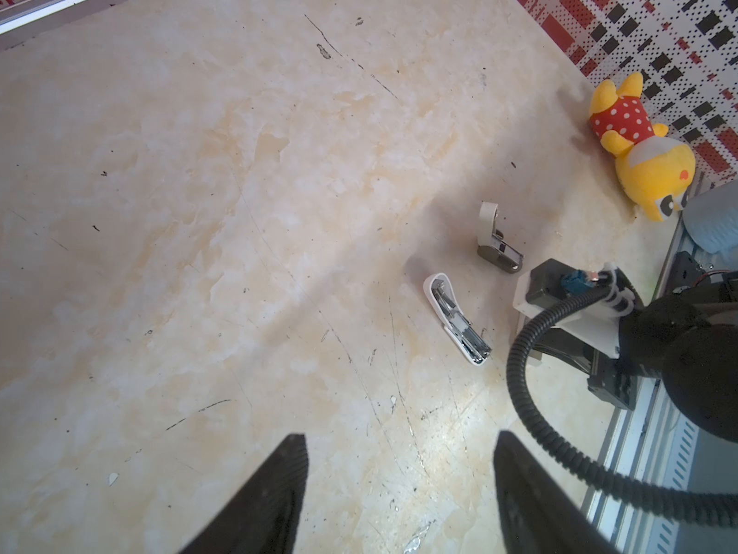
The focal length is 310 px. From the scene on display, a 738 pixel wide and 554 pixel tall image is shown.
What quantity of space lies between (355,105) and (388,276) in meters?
0.203

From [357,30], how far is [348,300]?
337 millimetres

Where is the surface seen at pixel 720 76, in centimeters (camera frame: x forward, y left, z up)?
(44.6, -57.4, 30.7)

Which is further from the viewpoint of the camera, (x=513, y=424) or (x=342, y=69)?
(x=342, y=69)

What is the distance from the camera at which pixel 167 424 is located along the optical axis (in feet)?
0.883

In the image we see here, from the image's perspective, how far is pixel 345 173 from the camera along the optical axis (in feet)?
1.176

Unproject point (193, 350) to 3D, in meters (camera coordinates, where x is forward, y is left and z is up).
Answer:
(0.285, 0.148, -0.058)

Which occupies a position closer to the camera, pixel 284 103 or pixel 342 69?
pixel 284 103

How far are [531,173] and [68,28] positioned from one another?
1.755ft

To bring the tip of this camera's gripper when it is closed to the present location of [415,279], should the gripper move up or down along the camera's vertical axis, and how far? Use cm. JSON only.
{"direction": "up", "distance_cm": 4.8}

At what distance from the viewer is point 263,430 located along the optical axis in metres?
0.282

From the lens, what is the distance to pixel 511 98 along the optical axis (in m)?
0.454

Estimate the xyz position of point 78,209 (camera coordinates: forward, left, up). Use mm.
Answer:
(291, 243, 54)

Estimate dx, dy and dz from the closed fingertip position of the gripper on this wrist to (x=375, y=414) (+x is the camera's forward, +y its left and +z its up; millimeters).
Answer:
(212, 1, -75)

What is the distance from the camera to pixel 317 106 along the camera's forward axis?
1.212 ft

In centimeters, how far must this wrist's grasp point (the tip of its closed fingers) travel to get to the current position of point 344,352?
22.1

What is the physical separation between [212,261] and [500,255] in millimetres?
309

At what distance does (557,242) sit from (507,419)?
23.4 centimetres

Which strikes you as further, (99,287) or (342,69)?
(342,69)

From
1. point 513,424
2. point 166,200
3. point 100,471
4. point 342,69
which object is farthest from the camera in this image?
point 342,69

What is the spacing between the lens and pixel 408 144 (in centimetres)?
38.9

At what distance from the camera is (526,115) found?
1.489 feet

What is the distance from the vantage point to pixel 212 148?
1.082 feet

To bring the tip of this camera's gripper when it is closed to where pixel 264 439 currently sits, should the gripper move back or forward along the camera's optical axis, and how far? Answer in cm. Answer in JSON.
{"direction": "forward", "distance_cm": 18.7}

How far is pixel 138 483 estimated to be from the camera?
0.844 feet

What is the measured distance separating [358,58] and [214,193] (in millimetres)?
244

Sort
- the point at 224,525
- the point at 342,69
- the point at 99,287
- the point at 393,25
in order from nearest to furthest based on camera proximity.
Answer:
the point at 224,525, the point at 99,287, the point at 342,69, the point at 393,25
